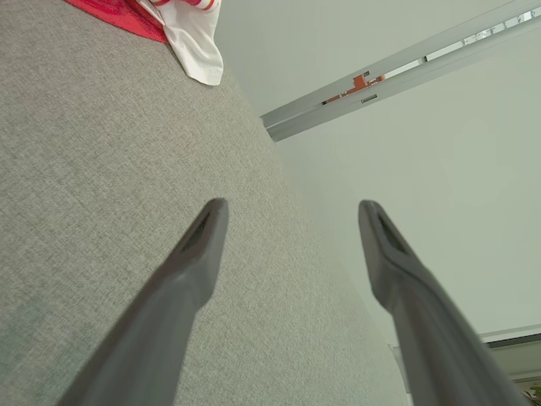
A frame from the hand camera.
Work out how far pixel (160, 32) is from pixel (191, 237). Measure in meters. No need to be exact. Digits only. 0.23
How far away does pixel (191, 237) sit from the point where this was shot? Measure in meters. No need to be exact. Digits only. 0.09
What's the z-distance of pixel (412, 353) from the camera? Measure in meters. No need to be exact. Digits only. 0.07
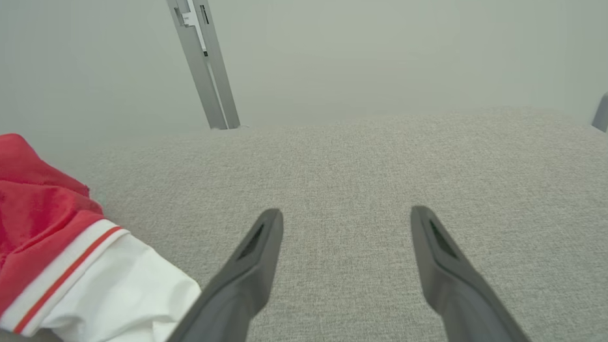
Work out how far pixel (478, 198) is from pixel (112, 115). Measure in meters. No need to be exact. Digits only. 0.84
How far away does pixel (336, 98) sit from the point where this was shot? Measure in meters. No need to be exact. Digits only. 0.79
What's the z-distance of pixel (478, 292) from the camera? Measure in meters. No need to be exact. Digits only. 0.07
